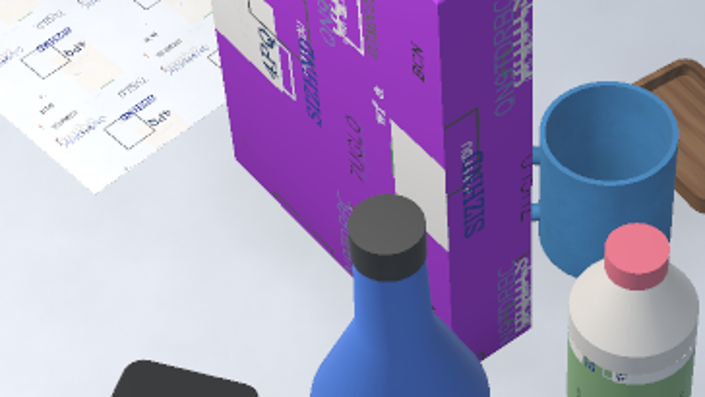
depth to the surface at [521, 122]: 1.08 meters.
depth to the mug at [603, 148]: 1.24 meters.
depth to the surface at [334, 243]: 1.23 meters.
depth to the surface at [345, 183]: 1.17 meters.
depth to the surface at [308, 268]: 1.24 meters.
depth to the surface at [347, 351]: 0.93 meters.
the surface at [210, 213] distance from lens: 1.27 meters.
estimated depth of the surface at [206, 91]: 1.33 meters.
